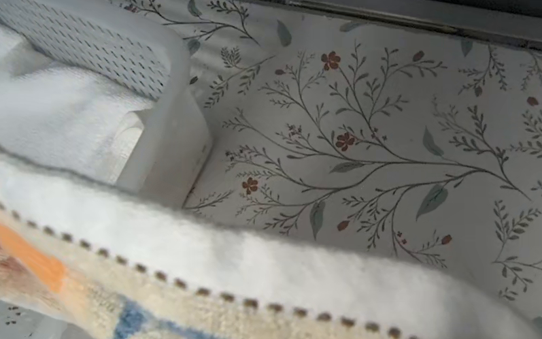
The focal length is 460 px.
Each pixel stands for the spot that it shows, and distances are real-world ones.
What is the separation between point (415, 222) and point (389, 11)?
0.192 m

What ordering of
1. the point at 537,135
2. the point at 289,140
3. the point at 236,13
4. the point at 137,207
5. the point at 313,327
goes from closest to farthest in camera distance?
the point at 313,327
the point at 137,207
the point at 537,135
the point at 289,140
the point at 236,13

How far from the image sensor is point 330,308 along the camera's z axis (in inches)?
3.12

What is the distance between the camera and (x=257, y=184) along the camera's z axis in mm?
412

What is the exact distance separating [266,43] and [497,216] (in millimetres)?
261

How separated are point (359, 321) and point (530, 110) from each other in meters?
0.317

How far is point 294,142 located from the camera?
409 mm

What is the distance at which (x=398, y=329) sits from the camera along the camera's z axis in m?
0.073

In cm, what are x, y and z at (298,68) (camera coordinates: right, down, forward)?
(2.8, -8.4, 43.2)

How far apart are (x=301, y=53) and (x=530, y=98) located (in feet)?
0.679

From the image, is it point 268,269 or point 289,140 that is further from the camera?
point 289,140

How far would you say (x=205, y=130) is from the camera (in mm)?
415

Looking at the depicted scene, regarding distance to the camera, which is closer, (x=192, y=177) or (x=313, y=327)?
(x=313, y=327)

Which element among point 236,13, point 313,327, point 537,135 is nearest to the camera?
point 313,327

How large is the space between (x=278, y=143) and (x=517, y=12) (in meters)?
0.239

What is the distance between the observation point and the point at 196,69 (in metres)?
0.479

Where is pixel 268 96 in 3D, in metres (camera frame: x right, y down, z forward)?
(0.003, -0.060, 0.435)

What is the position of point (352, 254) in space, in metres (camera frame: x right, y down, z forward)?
(0.015, 0.014, 0.081)

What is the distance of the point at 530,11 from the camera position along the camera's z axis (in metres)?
0.365

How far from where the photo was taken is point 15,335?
0.471m

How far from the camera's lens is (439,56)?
373 millimetres

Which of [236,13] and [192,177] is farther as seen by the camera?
[236,13]

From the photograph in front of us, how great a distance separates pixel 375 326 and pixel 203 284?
0.035m
